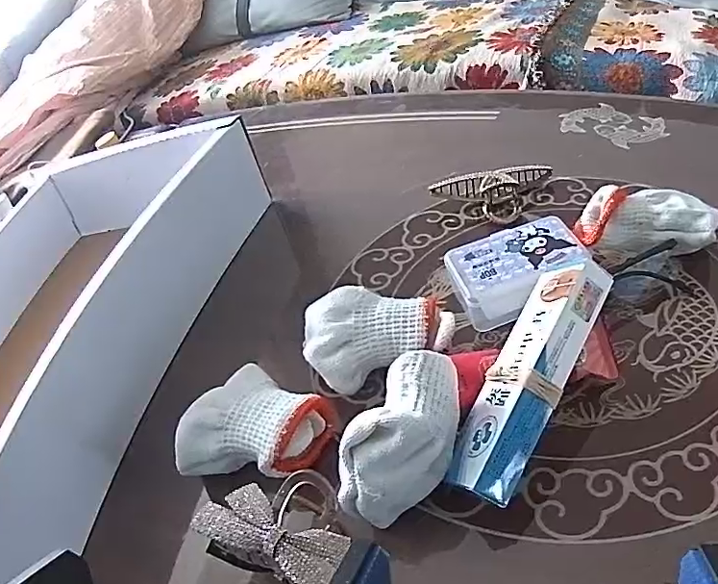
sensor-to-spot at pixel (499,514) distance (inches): 12
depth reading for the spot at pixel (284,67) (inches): 47
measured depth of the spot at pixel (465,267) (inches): 16
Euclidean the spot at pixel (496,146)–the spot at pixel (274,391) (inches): 14
